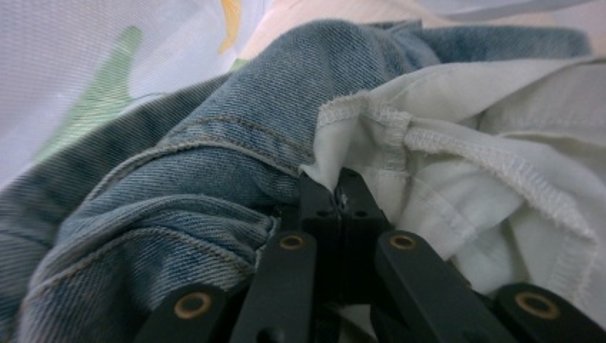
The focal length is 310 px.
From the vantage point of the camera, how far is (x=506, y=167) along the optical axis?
0.287ft

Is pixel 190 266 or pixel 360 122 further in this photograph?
pixel 360 122

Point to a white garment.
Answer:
(500, 129)

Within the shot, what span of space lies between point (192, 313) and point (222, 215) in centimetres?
3.8

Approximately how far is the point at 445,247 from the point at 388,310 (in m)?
0.031

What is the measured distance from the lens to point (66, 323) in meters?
0.071

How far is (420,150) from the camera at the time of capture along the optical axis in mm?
102

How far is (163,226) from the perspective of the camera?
0.081m

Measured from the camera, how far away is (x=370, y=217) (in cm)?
7.8

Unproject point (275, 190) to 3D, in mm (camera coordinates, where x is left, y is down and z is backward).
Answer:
(9, 6, -100)

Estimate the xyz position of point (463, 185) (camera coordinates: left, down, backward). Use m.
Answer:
(-0.049, 0.004, -0.094)

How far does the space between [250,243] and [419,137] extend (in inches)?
2.43

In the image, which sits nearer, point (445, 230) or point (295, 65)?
point (445, 230)

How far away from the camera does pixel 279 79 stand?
4.72 inches

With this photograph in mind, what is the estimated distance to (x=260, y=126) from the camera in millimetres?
98

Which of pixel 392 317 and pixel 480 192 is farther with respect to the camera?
pixel 480 192

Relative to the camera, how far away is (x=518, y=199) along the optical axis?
8.8 centimetres

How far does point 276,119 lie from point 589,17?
0.239m
